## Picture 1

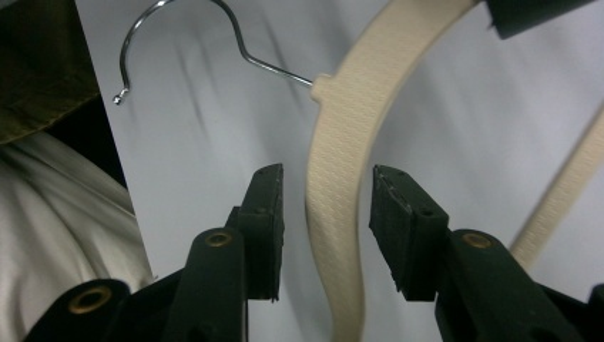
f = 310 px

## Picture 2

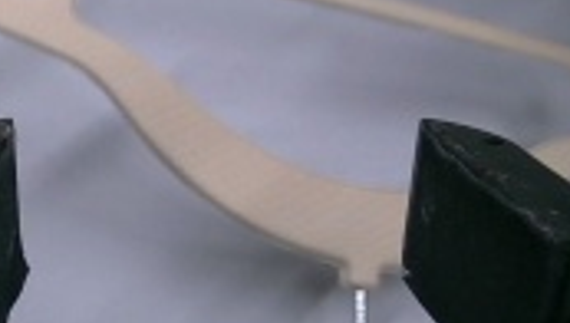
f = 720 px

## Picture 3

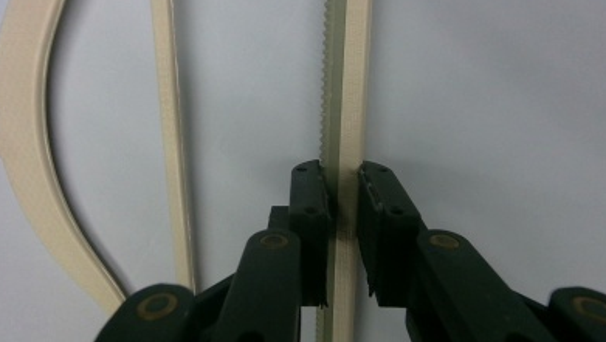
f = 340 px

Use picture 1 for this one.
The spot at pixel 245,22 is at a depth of 6 inches.
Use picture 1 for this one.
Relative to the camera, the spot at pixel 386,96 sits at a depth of 3 inches.
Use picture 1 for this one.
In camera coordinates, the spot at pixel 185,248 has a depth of 6 inches.
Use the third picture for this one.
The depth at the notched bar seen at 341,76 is 3 inches.
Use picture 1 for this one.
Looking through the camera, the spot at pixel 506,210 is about 5 inches away.
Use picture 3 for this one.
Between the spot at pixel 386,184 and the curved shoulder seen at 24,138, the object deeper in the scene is the curved shoulder seen at 24,138.
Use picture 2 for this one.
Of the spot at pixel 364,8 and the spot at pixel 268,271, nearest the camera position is the spot at pixel 268,271.
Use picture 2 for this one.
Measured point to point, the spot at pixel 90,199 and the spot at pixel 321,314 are 3 inches apart.
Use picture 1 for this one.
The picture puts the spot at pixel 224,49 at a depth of 6 inches.
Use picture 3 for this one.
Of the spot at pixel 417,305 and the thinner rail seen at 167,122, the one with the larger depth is the thinner rail seen at 167,122.
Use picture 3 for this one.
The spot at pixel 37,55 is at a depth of 4 inches.
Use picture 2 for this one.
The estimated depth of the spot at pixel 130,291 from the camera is 7 inches.
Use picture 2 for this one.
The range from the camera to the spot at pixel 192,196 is 8 inches.
